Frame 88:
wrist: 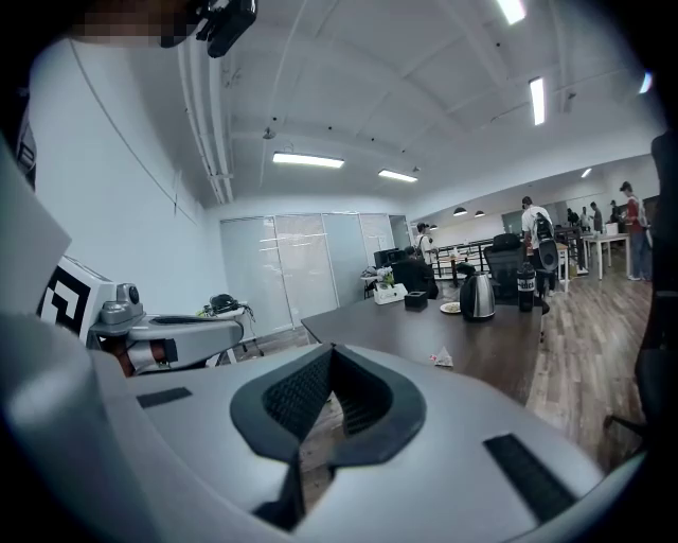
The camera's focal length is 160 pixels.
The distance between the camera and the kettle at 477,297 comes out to two feet.
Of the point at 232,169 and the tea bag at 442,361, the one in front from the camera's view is the tea bag at 442,361.
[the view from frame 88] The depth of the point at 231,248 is nine feet.
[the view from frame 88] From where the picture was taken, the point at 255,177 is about ten feet away.
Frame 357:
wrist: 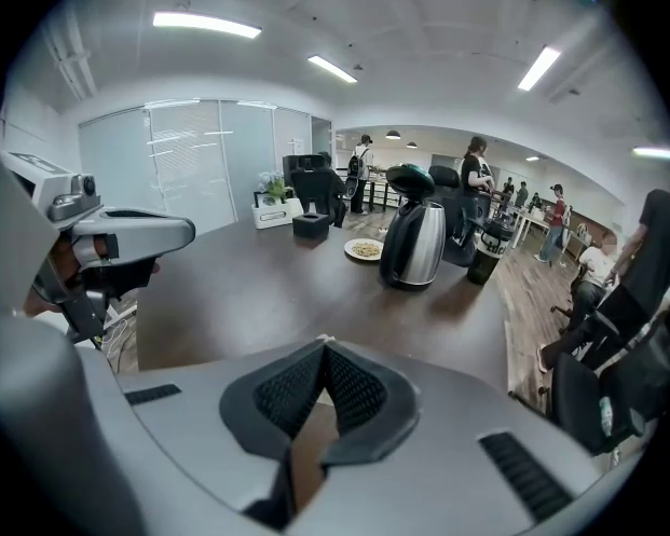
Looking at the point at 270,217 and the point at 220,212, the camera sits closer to the point at 270,217.
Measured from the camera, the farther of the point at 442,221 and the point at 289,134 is the point at 289,134.
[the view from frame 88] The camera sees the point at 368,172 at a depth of fourteen feet.
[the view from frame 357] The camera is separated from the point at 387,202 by fourteen feet.
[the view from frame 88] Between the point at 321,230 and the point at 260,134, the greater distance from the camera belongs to the point at 321,230.
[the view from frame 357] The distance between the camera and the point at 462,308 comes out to one foot.
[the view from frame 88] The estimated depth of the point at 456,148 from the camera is ten feet.
